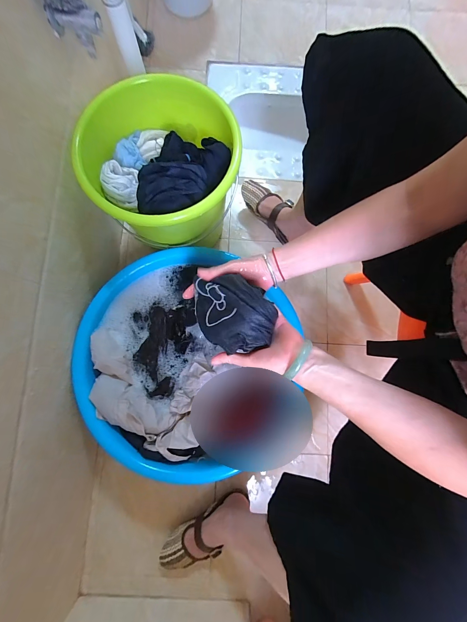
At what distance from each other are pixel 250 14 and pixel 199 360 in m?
1.187

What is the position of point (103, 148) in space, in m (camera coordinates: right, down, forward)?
(-0.299, -0.373, 0.596)

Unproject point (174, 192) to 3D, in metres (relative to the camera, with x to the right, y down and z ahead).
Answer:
(-0.110, -0.221, 0.483)

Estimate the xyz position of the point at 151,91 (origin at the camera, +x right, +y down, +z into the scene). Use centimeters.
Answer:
(-16.5, -44.2, 52.3)

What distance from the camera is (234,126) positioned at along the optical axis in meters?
0.488

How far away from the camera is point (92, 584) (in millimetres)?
652

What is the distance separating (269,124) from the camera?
963mm

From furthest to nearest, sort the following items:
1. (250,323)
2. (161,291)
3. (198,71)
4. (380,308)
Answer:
1. (198,71)
2. (380,308)
3. (161,291)
4. (250,323)

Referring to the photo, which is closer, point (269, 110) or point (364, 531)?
point (364, 531)

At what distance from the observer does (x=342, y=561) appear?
1.350 ft

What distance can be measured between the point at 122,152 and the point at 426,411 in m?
0.700

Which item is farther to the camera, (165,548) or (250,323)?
(165,548)

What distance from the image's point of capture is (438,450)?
0.875 feet

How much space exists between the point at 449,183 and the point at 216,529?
0.736m

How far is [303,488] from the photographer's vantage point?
55.1 cm

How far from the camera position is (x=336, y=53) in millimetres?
346

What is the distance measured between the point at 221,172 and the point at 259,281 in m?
0.264

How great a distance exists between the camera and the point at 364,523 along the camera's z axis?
0.486m

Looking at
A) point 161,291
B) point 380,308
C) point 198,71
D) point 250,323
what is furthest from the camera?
point 198,71

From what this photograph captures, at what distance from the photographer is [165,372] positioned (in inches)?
23.14

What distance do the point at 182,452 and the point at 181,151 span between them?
0.605 m

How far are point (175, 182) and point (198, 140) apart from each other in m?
0.221

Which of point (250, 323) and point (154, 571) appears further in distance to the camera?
point (154, 571)
